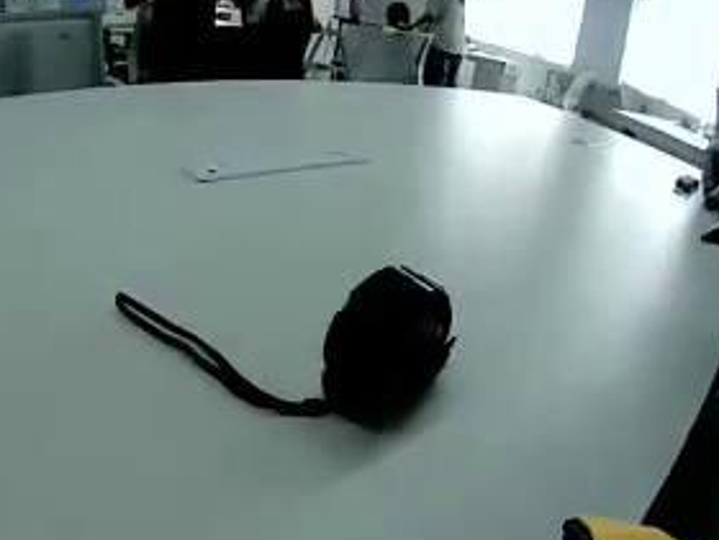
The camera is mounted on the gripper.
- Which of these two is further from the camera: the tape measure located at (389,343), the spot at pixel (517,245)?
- The spot at pixel (517,245)
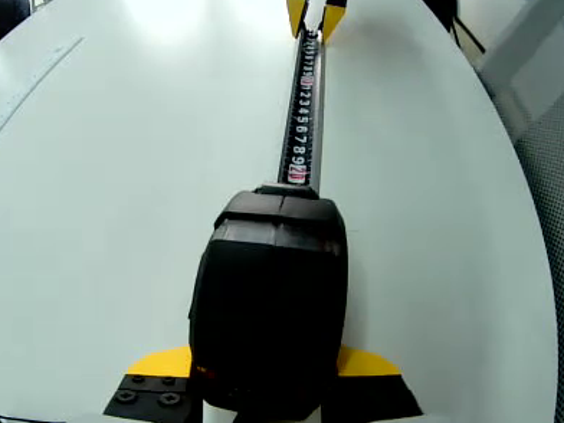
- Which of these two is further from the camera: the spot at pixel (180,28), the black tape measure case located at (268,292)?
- The spot at pixel (180,28)
